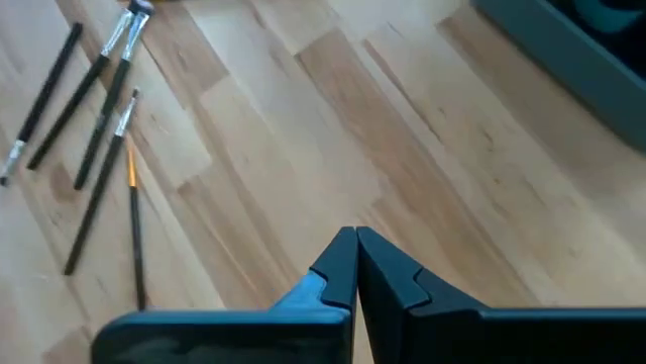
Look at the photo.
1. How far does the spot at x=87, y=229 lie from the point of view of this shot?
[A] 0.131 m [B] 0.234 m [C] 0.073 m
B
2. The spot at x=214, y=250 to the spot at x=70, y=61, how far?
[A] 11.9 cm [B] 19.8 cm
B
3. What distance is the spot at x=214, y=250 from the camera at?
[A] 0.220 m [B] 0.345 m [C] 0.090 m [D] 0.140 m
A
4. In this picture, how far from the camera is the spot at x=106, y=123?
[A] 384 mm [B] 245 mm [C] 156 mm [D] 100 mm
B
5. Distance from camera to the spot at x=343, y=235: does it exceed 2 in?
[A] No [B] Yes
B
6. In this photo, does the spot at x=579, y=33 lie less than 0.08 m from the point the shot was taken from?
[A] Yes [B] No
B
